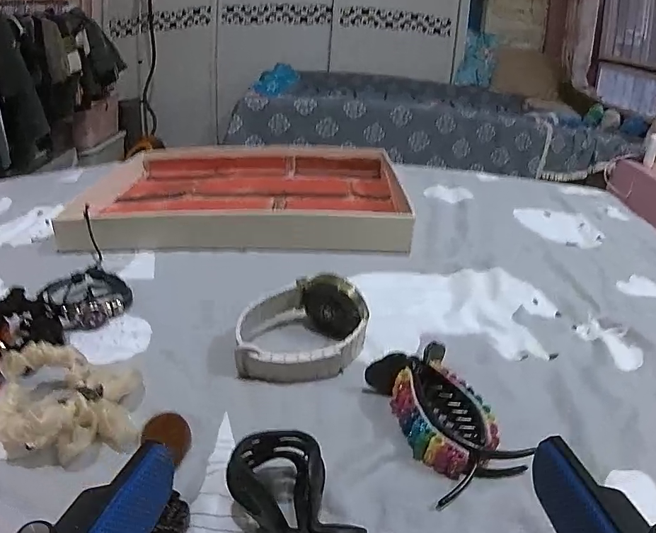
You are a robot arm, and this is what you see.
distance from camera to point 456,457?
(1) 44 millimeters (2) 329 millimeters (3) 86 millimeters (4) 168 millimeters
4
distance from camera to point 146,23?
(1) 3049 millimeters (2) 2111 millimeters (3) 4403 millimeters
1
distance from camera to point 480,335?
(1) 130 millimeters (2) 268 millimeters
2
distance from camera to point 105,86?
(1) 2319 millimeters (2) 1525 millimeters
1
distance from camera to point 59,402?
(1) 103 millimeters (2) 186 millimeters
2
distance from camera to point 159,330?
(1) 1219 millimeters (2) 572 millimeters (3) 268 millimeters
3
